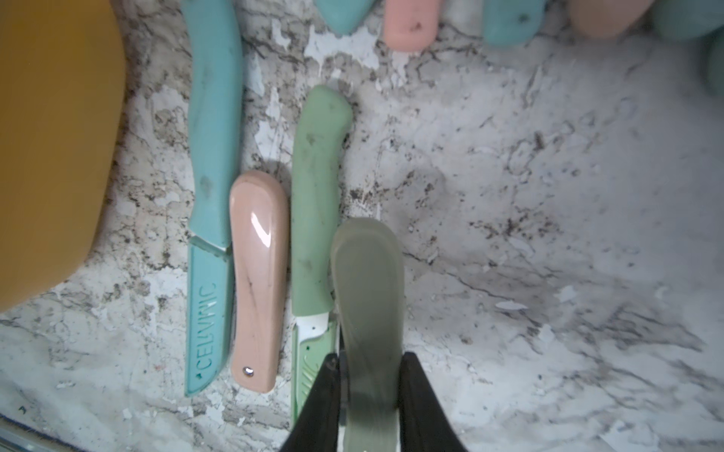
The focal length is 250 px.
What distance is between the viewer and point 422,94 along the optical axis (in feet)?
0.302

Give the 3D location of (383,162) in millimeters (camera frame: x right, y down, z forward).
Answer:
(8, -23, 100)

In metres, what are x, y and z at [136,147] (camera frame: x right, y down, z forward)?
(-0.097, -0.031, 0.108)

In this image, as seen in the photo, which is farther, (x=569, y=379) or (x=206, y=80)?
(x=569, y=379)

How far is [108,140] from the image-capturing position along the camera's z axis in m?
0.099

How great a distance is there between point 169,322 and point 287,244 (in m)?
0.084

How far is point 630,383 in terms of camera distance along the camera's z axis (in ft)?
0.371

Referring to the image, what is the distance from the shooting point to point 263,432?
5.66 inches

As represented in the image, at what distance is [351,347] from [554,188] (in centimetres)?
9.2

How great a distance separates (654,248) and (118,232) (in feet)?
0.752

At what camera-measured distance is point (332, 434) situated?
2.66 inches

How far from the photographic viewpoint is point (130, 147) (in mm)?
108

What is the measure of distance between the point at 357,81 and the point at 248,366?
12.6cm

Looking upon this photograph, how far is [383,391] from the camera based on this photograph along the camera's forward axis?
0.081m

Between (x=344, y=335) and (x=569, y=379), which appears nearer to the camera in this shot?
(x=344, y=335)

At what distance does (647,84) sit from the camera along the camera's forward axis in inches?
3.33

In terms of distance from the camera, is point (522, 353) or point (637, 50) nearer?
point (637, 50)
